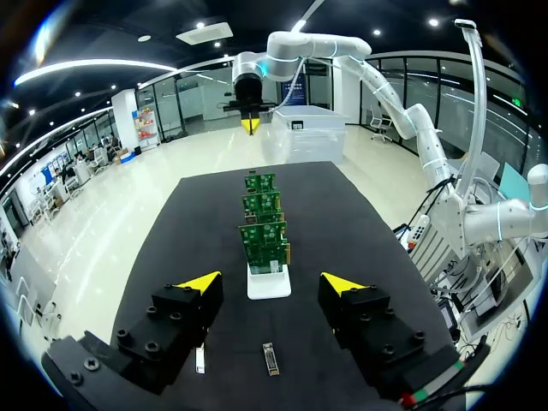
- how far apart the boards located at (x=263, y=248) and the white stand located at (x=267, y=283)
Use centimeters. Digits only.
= 9.8
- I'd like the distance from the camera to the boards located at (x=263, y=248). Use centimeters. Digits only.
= 26.6
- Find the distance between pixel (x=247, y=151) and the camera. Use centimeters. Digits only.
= 327.9
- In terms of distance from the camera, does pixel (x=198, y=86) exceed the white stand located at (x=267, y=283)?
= Yes.
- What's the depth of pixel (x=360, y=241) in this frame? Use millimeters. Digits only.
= 395
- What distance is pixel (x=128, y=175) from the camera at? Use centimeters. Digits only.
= 321.8
